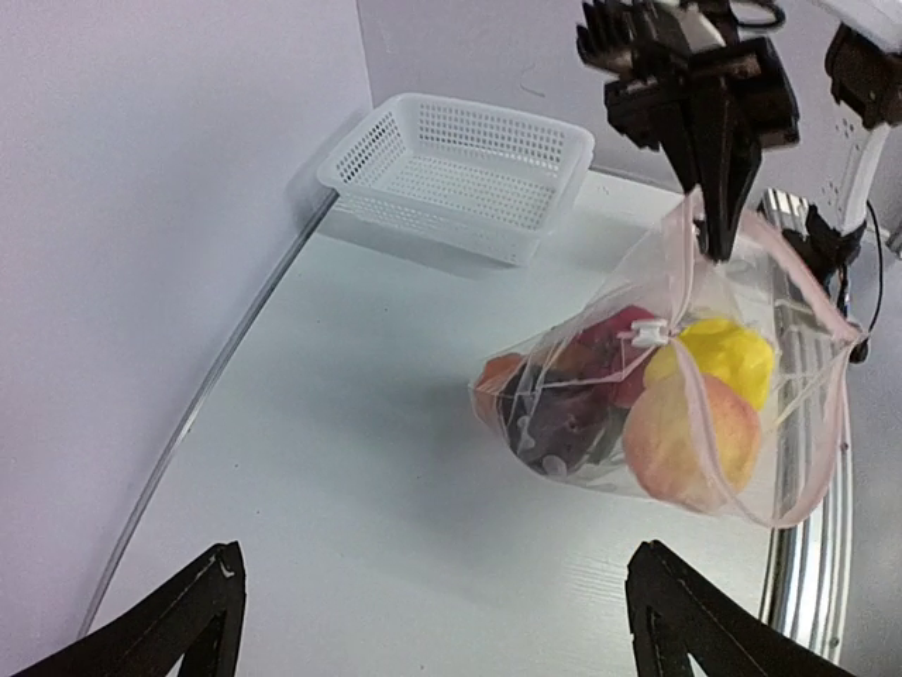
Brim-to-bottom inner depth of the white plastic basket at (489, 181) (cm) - 10.0 centimeters
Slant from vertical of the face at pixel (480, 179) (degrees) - 88 deg
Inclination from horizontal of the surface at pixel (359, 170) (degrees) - 79 deg
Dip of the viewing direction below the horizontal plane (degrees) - 56 deg
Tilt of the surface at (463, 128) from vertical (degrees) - 7 deg
